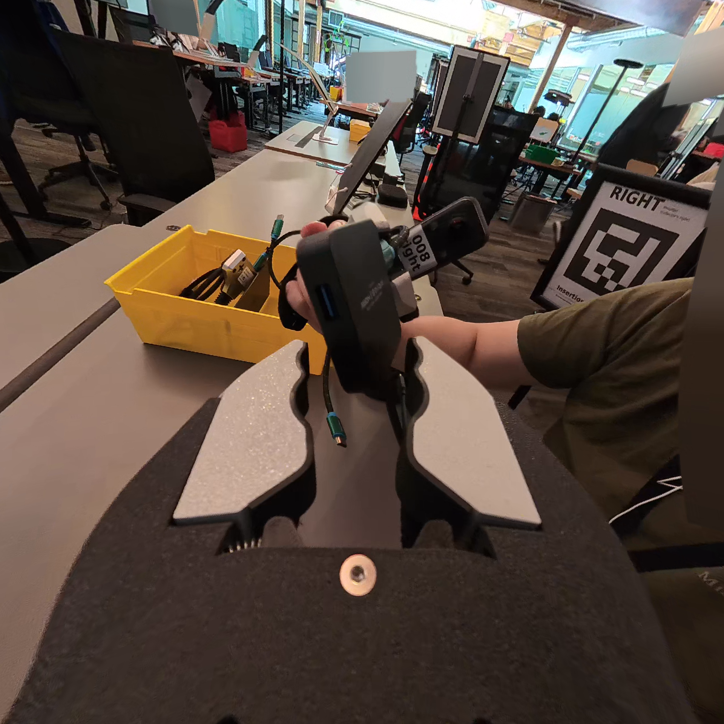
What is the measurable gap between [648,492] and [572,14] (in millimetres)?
7820

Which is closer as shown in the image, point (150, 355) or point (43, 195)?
point (150, 355)

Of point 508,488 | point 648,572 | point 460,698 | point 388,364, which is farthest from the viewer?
point 648,572

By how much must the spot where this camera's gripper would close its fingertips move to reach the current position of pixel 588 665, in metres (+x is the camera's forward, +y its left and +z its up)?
(-0.103, -0.032, -0.049)

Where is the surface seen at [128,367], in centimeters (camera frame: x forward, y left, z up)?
(40.9, 31.5, -0.7)

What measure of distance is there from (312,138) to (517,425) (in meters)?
2.429

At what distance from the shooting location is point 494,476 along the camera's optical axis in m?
0.070

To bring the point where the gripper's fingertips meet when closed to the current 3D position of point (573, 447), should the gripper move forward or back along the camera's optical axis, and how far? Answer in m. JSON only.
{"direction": "forward", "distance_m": 0.231}

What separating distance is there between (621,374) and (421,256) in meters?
0.268

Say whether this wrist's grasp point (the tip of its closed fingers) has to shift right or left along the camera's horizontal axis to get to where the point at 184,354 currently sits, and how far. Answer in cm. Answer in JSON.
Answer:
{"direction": "left", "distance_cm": 25.8}

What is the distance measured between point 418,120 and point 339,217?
456.4cm

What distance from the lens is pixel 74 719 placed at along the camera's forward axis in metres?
0.036

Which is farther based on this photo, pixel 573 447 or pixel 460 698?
pixel 573 447

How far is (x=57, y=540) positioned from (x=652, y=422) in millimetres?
575

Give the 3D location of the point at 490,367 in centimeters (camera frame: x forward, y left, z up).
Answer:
(43.2, -18.2, -0.8)

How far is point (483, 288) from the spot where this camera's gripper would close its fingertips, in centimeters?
259.5

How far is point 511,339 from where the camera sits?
416 mm

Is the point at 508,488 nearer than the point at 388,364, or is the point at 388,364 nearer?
the point at 508,488

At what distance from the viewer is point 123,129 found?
1.038m

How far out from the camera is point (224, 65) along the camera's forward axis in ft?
10.506

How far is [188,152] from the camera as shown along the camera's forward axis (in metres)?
1.270

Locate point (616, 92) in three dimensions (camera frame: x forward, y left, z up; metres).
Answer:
(4.563, -3.821, 4.048)

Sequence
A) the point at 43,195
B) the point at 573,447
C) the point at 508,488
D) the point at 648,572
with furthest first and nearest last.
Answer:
the point at 43,195 → the point at 573,447 → the point at 648,572 → the point at 508,488

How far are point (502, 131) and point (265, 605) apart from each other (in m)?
2.191

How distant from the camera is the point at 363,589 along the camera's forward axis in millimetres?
51

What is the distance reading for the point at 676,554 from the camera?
0.856 feet

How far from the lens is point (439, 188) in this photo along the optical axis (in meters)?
1.747
